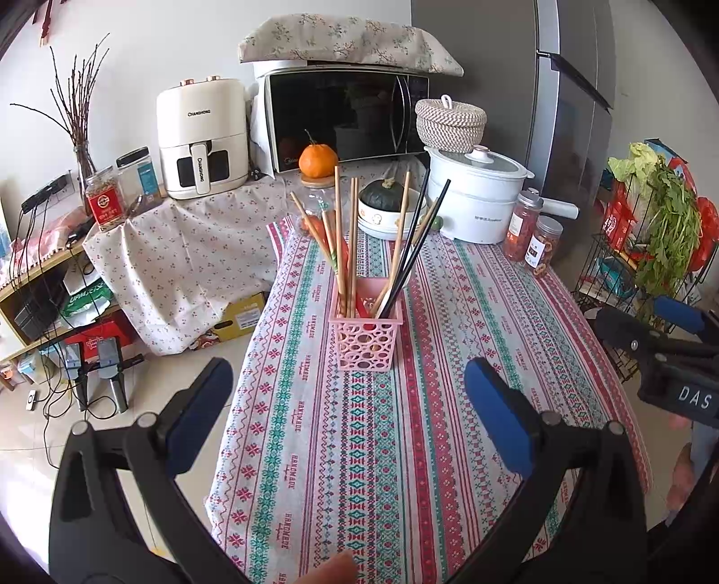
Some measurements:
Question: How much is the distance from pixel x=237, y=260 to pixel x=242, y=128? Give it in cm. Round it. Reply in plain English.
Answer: A string stretched from pixel x=237, y=260 to pixel x=242, y=128 would measure 35cm.

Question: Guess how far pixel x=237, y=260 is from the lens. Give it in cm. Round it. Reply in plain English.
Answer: Along the camera's viewing axis, pixel x=237, y=260 is 71cm out.

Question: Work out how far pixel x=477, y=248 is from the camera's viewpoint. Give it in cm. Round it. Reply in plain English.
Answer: The camera is separated from pixel x=477, y=248 by 55cm.

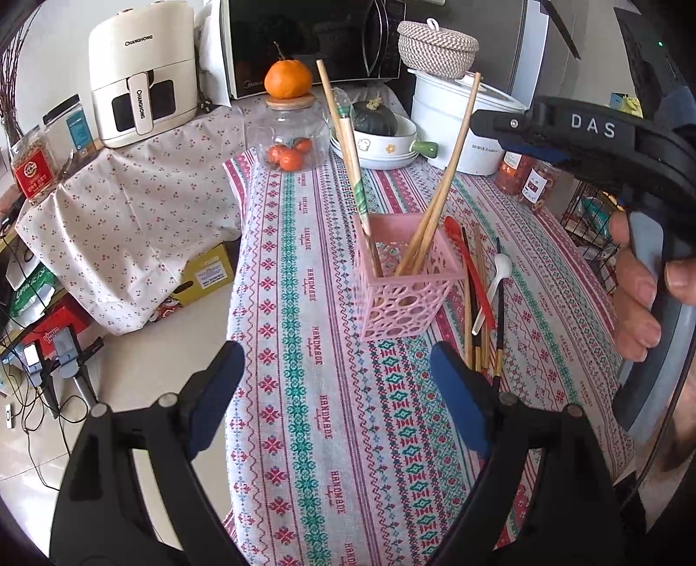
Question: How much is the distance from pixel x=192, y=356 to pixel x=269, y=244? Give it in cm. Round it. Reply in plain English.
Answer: A string stretched from pixel x=192, y=356 to pixel x=269, y=244 would measure 40cm.

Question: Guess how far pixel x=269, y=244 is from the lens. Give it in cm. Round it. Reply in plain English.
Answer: Along the camera's viewing axis, pixel x=269, y=244 is 33cm out.

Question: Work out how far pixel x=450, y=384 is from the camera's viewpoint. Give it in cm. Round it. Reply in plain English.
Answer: The camera is separated from pixel x=450, y=384 by 9cm.

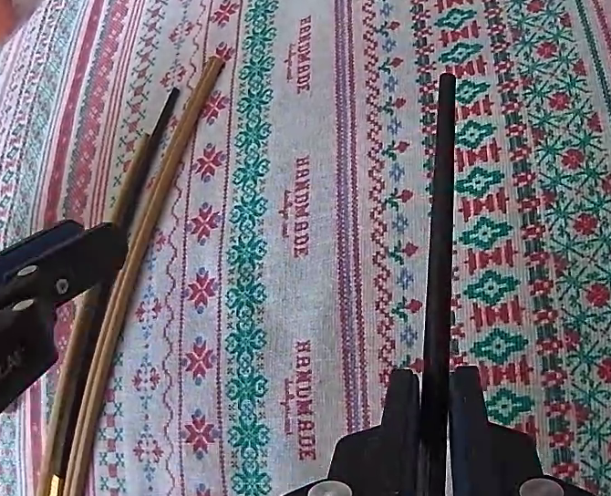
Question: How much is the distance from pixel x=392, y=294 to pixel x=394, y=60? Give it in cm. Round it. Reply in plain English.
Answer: A string stretched from pixel x=392, y=294 to pixel x=394, y=60 would measure 9cm.

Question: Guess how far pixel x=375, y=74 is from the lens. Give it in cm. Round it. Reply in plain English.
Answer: Along the camera's viewing axis, pixel x=375, y=74 is 21cm out.

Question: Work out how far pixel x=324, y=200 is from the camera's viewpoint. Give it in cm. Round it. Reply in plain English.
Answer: The camera is separated from pixel x=324, y=200 by 20cm.

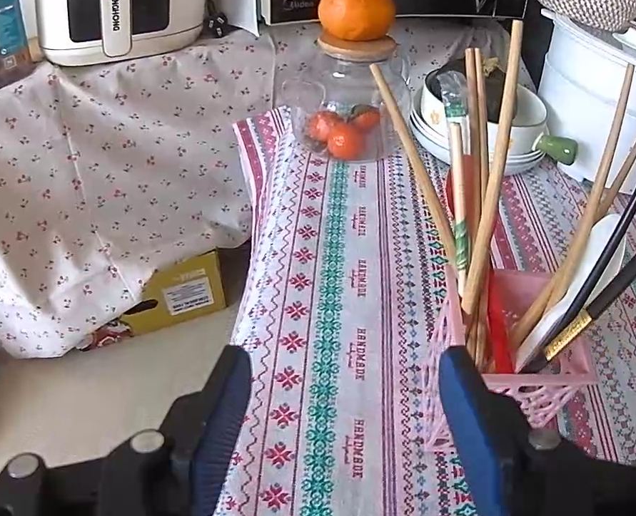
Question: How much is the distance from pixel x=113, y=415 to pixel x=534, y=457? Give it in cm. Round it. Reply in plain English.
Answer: A string stretched from pixel x=113, y=415 to pixel x=534, y=457 would measure 63cm.

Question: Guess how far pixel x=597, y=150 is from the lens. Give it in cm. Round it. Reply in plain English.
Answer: Along the camera's viewing axis, pixel x=597, y=150 is 42cm out.

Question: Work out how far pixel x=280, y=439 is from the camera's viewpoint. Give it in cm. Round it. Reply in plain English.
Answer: The camera is separated from pixel x=280, y=439 by 26cm.

